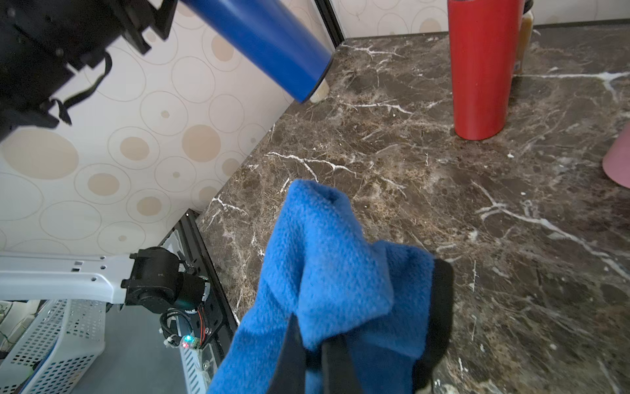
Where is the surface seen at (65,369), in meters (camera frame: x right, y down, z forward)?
(-0.579, 0.376, 0.512)

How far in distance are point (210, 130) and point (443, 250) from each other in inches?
25.50

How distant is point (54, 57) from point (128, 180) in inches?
20.09

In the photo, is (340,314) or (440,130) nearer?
(340,314)

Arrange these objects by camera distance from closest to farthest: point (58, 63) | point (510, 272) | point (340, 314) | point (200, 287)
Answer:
point (340, 314) → point (58, 63) → point (510, 272) → point (200, 287)

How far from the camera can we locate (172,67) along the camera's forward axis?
54.6 cm

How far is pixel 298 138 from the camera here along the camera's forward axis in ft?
1.91

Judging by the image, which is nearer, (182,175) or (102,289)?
(102,289)

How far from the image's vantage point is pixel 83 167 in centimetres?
52.0

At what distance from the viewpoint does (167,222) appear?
2.233 ft

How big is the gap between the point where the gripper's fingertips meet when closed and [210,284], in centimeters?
45.6

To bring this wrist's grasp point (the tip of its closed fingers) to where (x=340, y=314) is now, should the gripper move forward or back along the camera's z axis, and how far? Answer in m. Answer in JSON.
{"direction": "back", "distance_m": 0.026}

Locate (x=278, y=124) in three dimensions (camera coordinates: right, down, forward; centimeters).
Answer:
(-10.8, -20.0, 66.8)

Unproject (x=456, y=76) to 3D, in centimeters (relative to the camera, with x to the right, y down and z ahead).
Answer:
(18.4, -14.3, 28.5)

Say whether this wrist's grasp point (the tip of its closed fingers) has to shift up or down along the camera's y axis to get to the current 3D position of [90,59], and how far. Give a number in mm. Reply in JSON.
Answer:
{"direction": "up", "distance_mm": 157}

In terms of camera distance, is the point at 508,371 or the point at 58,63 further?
the point at 508,371

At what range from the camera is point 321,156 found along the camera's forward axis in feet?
1.65

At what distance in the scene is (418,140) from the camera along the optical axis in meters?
0.39

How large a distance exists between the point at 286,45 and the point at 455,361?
35.9 cm

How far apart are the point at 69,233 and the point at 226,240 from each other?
404mm

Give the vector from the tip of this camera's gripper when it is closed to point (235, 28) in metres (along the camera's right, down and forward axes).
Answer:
(-0.079, -0.205, 0.123)

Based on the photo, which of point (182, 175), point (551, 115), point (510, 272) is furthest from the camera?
point (182, 175)

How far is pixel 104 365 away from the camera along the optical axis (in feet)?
1.77

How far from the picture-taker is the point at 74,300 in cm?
56.9

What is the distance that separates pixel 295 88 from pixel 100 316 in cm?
81.9

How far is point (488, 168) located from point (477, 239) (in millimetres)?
101

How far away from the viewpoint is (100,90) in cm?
48.8
